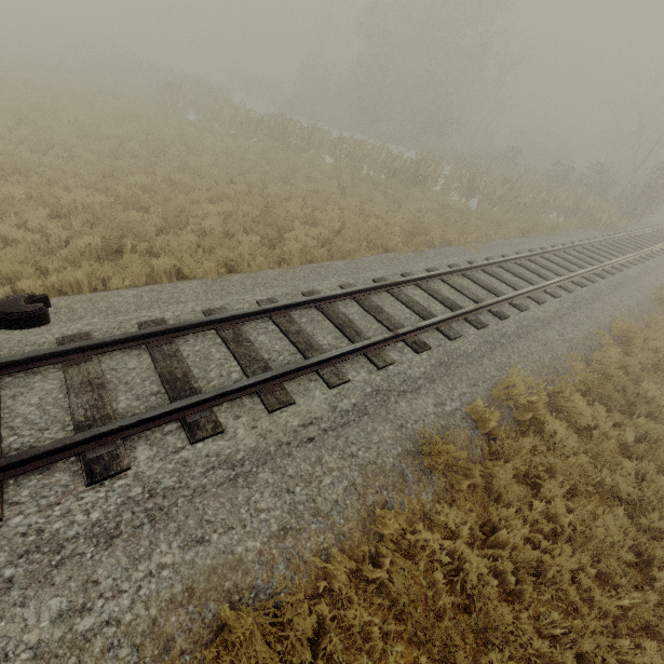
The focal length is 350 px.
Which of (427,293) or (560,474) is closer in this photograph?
(560,474)

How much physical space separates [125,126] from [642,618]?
22.2 metres

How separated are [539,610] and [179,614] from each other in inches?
157

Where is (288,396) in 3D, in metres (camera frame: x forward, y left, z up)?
(4.95, 0.61, -0.92)

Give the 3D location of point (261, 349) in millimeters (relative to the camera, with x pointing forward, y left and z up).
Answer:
(5704, 1154, -281)

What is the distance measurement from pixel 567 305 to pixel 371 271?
5.84 meters

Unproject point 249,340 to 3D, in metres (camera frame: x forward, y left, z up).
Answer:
(5.72, 1.35, -0.14)

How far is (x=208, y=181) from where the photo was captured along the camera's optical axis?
41.6ft

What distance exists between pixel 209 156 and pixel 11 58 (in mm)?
21874

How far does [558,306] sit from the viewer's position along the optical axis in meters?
9.71

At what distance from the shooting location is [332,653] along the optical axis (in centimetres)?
343

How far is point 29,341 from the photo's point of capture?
15.9 ft

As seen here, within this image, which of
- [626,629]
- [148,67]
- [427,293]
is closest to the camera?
[626,629]

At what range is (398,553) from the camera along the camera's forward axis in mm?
4214

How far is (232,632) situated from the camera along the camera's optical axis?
2.97 m

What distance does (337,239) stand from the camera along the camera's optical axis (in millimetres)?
10483

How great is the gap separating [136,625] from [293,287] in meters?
5.78

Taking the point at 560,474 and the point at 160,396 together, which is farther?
the point at 560,474

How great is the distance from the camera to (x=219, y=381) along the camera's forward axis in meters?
4.98

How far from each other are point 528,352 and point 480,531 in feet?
14.4

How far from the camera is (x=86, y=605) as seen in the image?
2.95 m

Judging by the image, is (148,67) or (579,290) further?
(148,67)

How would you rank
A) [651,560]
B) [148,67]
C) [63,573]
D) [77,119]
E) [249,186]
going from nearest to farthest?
[63,573], [651,560], [249,186], [77,119], [148,67]
